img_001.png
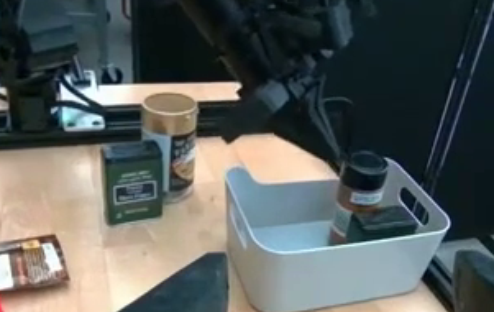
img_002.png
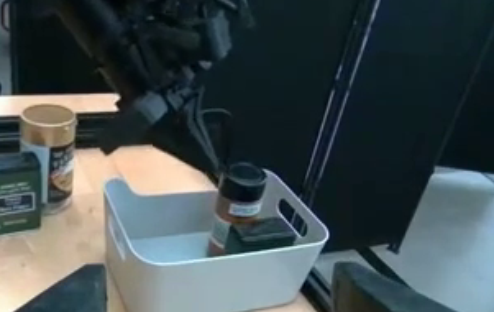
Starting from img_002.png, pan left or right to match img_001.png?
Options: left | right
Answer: left
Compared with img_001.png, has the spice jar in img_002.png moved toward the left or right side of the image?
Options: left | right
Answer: left
